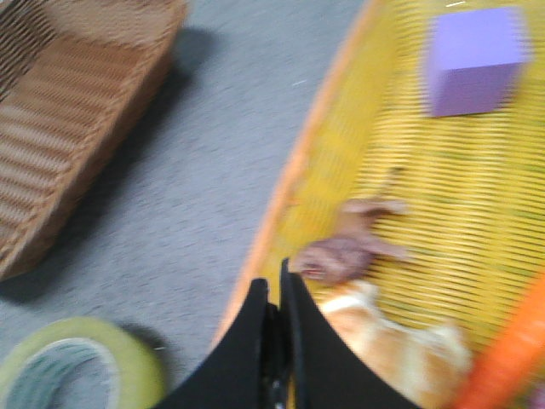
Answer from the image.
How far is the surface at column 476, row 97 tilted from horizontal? 85 deg
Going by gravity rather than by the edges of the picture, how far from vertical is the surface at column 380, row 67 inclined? 24 deg
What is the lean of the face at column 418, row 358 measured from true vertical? 76 deg
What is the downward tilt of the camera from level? 59 deg
